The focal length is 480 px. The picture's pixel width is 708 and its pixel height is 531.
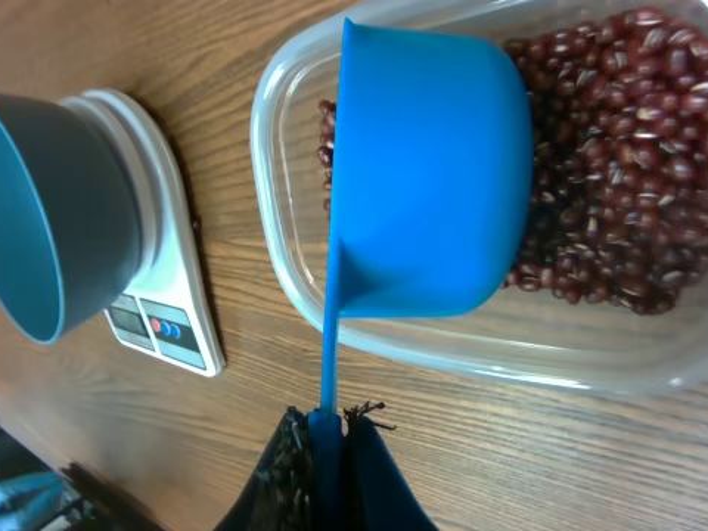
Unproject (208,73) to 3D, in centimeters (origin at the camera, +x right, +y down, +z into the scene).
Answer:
(-9.1, -12.0, 29.5)

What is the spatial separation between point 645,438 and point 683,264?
0.099 metres

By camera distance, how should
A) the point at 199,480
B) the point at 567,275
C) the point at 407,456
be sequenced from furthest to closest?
1. the point at 199,480
2. the point at 407,456
3. the point at 567,275

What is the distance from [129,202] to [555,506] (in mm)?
299

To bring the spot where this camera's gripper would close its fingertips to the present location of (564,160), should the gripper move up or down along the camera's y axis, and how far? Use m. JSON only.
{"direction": "up", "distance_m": 0.068}

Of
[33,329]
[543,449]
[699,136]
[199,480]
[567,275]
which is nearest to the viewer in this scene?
[699,136]

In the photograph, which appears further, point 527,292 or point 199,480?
point 199,480

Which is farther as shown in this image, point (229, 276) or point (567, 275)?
point (229, 276)

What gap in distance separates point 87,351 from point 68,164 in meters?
0.355

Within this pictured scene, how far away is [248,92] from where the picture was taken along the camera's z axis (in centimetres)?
27.9

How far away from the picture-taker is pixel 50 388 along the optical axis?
2.226 feet

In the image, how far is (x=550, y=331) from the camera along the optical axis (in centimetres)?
21.3

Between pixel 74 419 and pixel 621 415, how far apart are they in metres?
0.690

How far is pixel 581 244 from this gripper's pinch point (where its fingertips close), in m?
0.108

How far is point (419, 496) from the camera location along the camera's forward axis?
0.957 ft

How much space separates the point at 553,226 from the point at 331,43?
95 mm

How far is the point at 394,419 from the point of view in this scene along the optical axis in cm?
28.6

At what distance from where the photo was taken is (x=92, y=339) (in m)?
0.530

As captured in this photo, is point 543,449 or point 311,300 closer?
point 311,300

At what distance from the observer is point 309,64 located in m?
0.163

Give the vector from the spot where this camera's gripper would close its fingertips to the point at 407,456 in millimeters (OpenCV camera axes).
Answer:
(35, 80, 193)

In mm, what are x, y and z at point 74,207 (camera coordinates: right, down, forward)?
(-159, -33, 265)

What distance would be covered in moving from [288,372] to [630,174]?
0.823ft

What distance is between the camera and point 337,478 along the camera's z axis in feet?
0.234

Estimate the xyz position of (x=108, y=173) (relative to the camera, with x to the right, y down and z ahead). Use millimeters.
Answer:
(-152, -57, 291)

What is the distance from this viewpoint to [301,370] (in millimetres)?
324

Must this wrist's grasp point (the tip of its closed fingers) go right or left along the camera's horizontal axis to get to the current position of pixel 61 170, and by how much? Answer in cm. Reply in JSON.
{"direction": "left", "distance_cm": 16.1}
